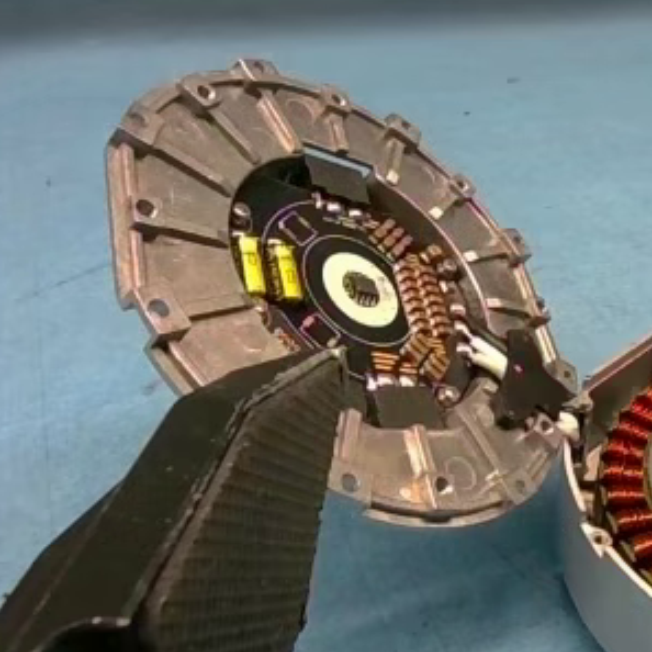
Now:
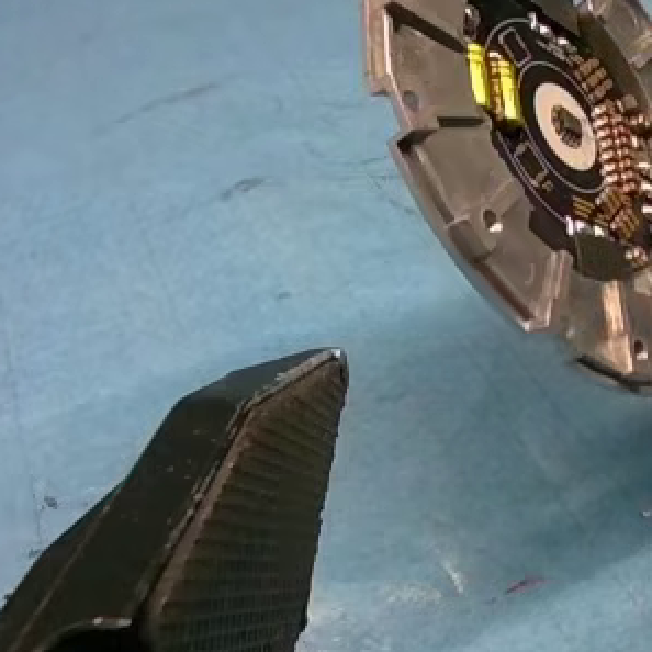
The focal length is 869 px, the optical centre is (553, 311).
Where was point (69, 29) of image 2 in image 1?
[33, 169]
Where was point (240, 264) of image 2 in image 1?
hidden
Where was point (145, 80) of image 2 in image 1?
[97, 235]
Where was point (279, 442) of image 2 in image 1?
on the gripper
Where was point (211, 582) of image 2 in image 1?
on the gripper
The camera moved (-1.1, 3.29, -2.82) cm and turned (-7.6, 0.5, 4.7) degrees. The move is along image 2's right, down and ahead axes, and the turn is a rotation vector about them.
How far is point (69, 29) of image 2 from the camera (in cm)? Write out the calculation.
Match in image 1: (33, 169)
Lens distortion: small
With the camera's turn undone = (33, 169) rotated by (7.6, -0.5, -4.7) degrees = (-7, 92)
Disparity in x = -7 - 69 = -76 px
Pixels from centre = -7 - 553 = -560 px
Depth = (focal length · move right - pixels from centre · move ahead) / disparity = (869 · (-1.1) - (-560) · (-2.82)) / (-76) = (-955.9 - 1579.2) / (-76) = -2535.1 / (-76) = 33.4 cm
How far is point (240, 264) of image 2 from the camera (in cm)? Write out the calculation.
Match in image 1: hidden, so can't triangulate
Depth ≈ 23.0 cm
